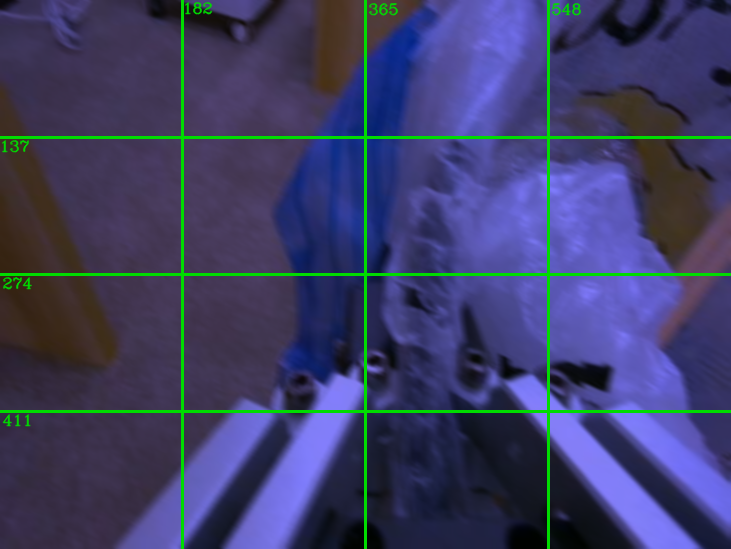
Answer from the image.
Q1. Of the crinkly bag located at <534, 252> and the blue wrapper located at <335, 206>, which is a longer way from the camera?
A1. the blue wrapper

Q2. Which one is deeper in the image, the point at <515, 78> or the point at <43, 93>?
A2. the point at <43, 93>

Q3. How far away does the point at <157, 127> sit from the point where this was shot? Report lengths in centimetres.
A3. approximately 76.4 cm

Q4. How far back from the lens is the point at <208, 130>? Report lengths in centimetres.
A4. approximately 78.6 cm

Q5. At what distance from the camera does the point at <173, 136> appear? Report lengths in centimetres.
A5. approximately 75.7 cm

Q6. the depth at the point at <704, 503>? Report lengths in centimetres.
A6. approximately 6.2 cm

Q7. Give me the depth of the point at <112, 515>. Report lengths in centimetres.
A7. approximately 39.3 cm

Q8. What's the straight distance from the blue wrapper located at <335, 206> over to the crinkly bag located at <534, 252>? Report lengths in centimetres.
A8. approximately 7.6 cm

